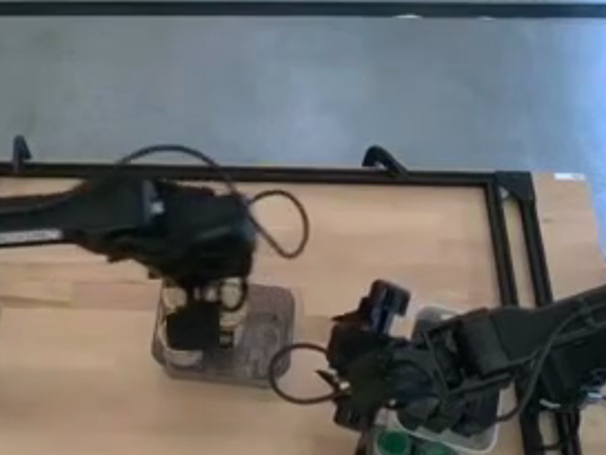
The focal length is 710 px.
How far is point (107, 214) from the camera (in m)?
0.66
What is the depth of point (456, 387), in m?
0.72
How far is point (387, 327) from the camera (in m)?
0.85
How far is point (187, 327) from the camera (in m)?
0.80
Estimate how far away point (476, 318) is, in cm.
70.7
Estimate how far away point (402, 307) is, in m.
0.85
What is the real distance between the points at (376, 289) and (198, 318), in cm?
21.8
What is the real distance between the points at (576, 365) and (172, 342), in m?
0.52
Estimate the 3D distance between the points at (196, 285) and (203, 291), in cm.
1.3
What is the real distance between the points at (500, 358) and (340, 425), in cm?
21.2
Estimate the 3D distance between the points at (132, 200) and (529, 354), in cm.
40.9
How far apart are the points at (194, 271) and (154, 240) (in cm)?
11.0
